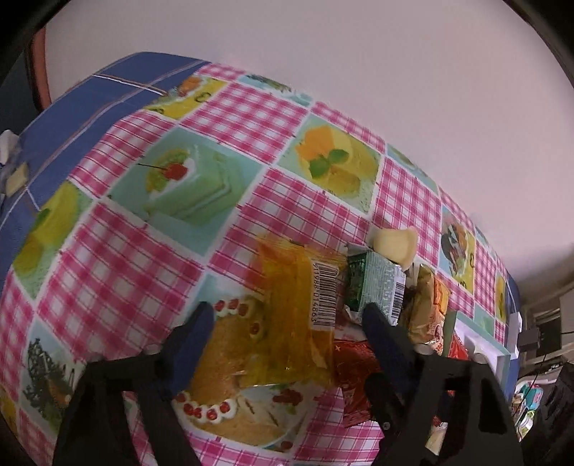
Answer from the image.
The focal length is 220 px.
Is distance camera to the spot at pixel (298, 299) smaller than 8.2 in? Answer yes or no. yes
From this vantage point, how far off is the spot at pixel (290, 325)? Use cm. It's about 11.8 cm away.
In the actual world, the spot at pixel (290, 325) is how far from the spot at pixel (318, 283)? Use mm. Approximately 31 mm.
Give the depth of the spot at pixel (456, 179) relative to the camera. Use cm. Roughly 28.2 cm from the viewpoint.
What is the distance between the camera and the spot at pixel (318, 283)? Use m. Maybe 0.131 m.
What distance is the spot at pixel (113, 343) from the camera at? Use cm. Somewhere near 10.8 cm.
